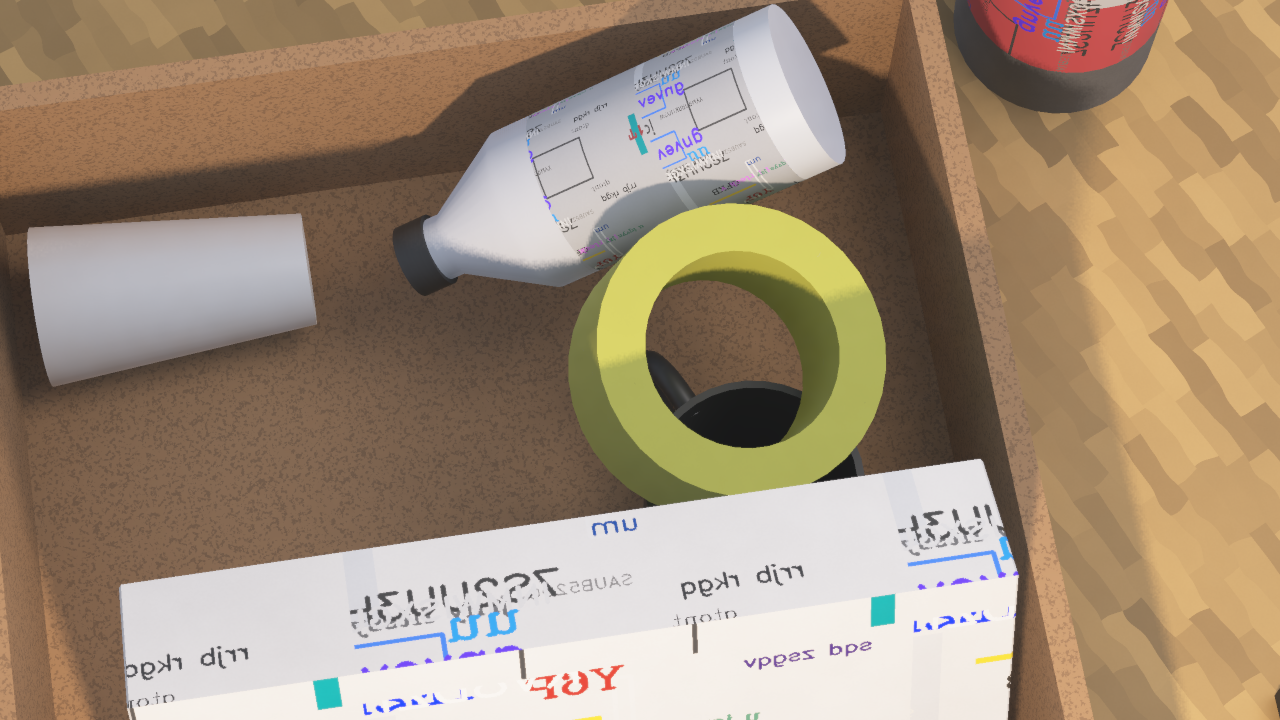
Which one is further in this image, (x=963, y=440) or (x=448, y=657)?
(x=963, y=440)

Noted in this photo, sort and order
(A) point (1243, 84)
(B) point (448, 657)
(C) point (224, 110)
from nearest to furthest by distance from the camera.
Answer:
(B) point (448, 657), (C) point (224, 110), (A) point (1243, 84)

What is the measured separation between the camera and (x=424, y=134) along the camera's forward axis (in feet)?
4.501

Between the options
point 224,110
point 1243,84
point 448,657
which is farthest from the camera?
point 1243,84

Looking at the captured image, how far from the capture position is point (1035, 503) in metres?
1.238

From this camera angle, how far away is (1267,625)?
53.05 inches

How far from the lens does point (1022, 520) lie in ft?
4.053

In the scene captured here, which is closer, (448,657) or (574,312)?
(448,657)

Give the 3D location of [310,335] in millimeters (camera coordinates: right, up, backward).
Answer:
(-139, 10, -1383)

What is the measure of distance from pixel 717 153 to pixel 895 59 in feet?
0.479

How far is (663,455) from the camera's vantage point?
47.99 inches

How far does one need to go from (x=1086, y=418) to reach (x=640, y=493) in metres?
0.223

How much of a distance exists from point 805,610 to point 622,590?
0.063 metres

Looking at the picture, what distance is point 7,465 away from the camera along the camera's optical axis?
1285mm

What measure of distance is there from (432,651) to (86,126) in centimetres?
32.2

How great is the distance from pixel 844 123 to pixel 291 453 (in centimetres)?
27.9

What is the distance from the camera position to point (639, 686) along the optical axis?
44.39 inches

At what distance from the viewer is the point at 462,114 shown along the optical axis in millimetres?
1360

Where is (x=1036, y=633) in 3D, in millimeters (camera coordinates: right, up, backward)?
(149, -103, -1239)

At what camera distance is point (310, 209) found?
55.27 inches

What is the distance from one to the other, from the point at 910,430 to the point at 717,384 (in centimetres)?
8.3

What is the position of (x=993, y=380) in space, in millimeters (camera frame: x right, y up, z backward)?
(135, -8, -1256)
